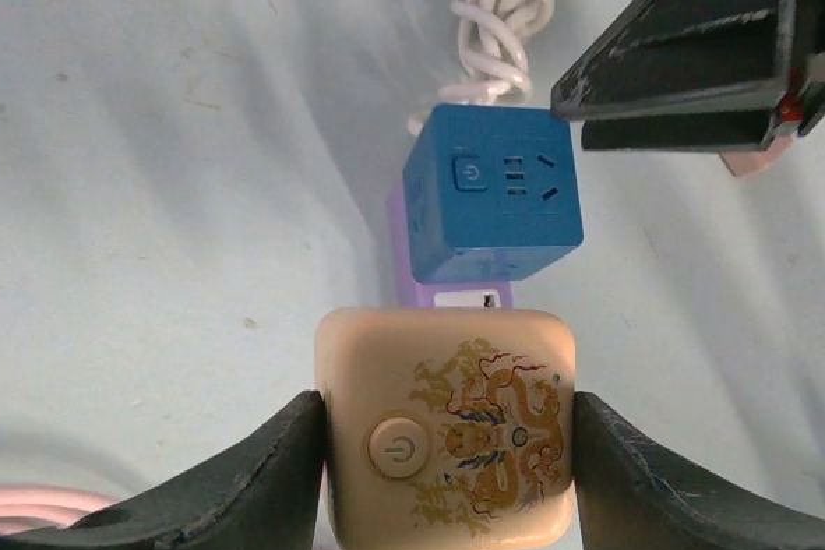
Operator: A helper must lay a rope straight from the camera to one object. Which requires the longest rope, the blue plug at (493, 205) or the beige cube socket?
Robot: the blue plug
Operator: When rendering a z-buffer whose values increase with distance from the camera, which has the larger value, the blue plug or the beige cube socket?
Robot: the blue plug
